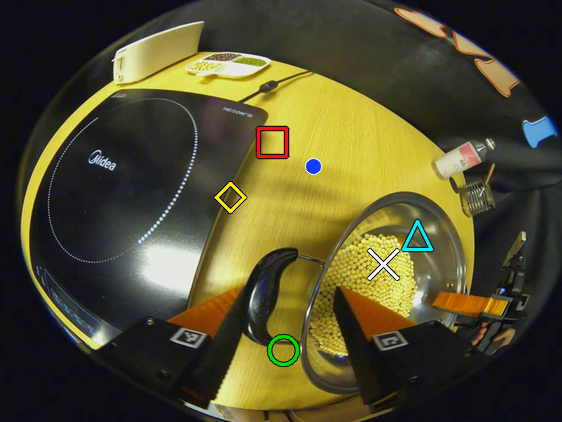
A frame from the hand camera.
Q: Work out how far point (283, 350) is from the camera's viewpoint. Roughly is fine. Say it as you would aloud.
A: Six inches
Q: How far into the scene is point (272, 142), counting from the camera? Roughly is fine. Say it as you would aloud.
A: Nine inches
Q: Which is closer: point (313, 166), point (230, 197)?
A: Point (230, 197)
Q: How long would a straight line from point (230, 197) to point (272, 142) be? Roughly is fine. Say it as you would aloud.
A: Four inches
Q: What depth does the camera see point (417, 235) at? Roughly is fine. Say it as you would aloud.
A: Eight inches
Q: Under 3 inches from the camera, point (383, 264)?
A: No
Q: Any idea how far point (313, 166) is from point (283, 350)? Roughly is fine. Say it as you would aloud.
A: Ten inches
